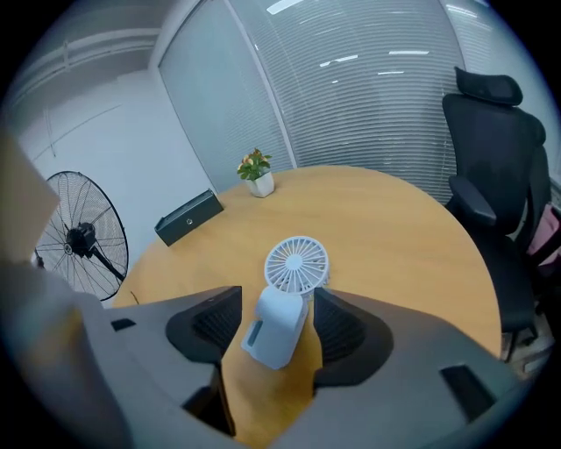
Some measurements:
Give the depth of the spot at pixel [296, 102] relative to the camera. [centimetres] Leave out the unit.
60.8

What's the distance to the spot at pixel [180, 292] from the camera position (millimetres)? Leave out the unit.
205

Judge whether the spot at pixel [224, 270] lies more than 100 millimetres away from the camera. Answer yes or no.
yes

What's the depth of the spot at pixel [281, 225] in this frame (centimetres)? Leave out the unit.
27.3

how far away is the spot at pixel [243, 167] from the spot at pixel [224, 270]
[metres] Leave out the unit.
0.307

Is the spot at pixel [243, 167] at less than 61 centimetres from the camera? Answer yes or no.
yes

